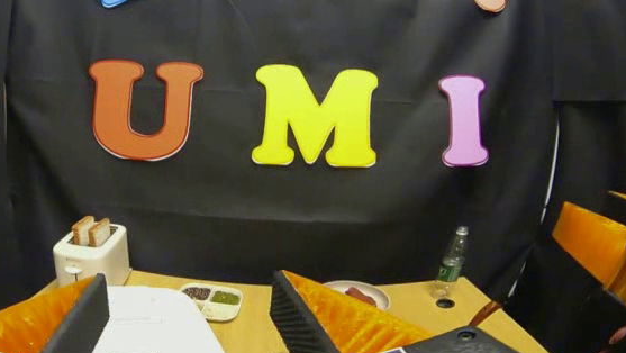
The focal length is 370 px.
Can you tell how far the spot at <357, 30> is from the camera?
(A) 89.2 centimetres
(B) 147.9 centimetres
(A)
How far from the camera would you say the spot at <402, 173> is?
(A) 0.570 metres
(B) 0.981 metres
(B)
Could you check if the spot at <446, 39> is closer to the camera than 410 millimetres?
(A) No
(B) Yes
(A)
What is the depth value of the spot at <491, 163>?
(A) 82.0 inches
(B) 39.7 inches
(B)
